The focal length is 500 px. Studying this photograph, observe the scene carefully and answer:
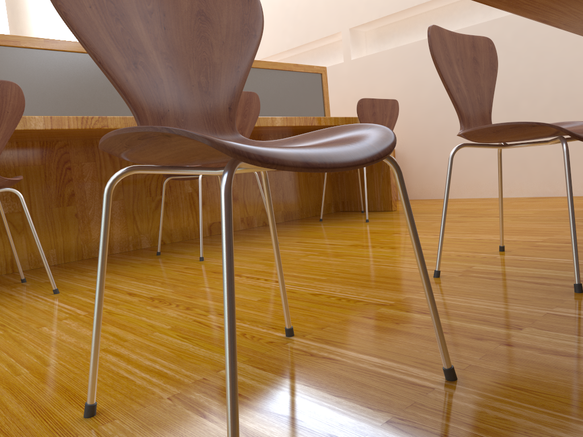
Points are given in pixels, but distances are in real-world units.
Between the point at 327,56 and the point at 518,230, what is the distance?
3.21 m

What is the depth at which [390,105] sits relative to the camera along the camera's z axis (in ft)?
9.67

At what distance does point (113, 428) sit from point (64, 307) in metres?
0.85

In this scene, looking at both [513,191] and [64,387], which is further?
[513,191]

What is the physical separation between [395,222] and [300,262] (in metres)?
1.03

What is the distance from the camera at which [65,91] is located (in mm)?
2353

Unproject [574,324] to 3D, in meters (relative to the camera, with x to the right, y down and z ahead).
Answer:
(0.53, 0.20, 0.94)

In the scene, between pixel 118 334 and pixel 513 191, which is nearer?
pixel 118 334

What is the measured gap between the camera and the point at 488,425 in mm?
626

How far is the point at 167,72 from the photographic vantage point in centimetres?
80

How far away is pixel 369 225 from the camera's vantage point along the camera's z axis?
2.66 metres

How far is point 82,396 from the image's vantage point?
822 mm

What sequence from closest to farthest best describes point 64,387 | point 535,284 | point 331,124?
1. point 64,387
2. point 535,284
3. point 331,124

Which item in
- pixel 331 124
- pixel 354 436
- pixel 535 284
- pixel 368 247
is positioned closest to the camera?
pixel 354 436

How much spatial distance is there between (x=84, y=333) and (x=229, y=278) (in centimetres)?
82

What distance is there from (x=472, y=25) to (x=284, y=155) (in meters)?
3.46

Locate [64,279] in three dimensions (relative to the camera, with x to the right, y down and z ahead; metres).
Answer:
(-0.86, 0.23, 1.91)

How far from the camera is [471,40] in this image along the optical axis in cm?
152

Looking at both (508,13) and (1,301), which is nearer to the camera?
(1,301)

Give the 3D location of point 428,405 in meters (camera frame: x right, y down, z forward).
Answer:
(0.19, 0.26, 0.69)

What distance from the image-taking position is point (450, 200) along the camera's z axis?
12.2 ft

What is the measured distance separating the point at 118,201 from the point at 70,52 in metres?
0.73

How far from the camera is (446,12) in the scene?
12.7 ft
